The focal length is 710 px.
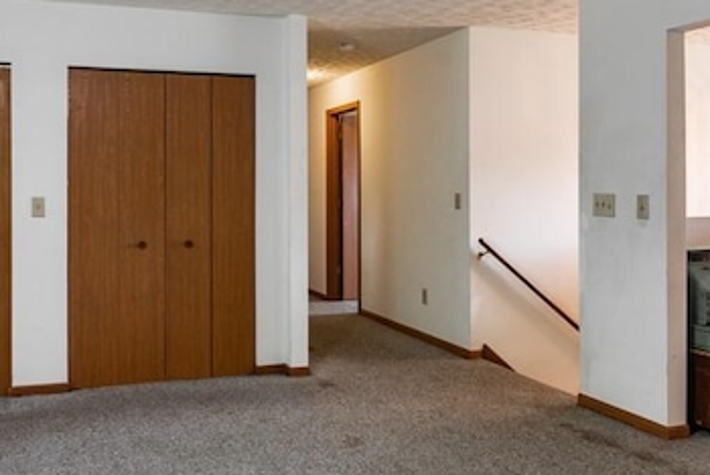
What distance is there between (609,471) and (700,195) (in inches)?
141

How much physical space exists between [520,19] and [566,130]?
1.08 metres

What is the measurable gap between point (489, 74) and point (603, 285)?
1.90m

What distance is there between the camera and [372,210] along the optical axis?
6.67m

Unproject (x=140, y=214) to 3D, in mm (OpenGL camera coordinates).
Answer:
(-1348, 150, -4418)

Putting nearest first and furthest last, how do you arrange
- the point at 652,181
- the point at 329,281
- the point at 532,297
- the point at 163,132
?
the point at 652,181 → the point at 163,132 → the point at 532,297 → the point at 329,281

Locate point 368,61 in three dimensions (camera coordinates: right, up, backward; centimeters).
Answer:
(11, 158, -635)

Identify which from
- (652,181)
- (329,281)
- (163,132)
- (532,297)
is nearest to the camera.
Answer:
(652,181)

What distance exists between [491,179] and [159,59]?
8.23 ft

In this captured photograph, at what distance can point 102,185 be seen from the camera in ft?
14.1

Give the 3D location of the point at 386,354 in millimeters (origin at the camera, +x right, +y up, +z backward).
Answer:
(224, -854, -5385)

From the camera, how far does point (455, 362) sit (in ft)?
16.9

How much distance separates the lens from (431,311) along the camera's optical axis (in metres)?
5.76

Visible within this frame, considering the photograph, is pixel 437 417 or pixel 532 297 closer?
pixel 437 417

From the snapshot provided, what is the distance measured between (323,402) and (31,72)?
2.60 metres

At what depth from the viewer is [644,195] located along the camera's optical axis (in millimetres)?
3706

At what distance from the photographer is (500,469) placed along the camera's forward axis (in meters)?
3.21

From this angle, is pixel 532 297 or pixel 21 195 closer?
pixel 21 195

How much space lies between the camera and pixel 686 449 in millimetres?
3536

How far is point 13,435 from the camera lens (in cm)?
352

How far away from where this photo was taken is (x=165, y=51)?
14.4ft

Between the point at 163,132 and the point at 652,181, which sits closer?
the point at 652,181

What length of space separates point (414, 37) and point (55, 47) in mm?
2591
